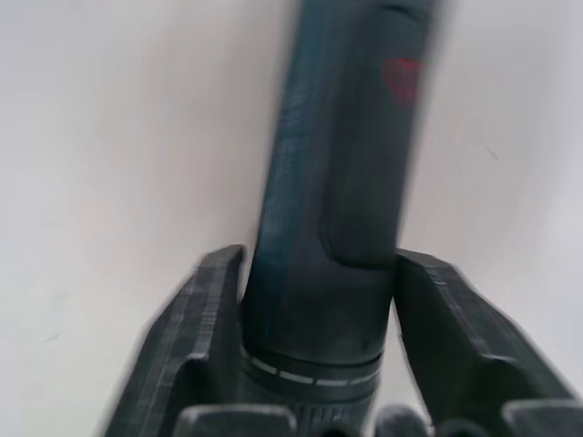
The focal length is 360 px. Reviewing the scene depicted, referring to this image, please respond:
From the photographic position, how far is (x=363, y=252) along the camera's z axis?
79 millimetres

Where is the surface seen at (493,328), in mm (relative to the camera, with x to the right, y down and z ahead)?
(36, 20, 64)

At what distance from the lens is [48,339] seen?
0.342ft

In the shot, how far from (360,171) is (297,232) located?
0.74 inches

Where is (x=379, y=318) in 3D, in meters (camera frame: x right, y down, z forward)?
(0.020, 0.024, 0.082)

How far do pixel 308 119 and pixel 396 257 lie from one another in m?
0.04

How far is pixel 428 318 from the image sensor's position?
76 millimetres

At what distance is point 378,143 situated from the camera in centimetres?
7.7

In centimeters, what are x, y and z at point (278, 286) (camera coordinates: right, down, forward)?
(-0.3, 1.6, 7.9)

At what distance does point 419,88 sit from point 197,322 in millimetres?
67

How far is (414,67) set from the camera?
0.08 metres

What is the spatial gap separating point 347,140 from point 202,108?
0.152 feet

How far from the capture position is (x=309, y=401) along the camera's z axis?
3.18 inches

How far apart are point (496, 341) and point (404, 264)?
0.096 feet

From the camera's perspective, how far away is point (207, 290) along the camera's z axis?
0.244ft

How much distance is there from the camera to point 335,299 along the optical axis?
7.9cm

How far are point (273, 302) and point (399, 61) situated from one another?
0.06 m

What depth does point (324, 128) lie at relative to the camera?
0.07m
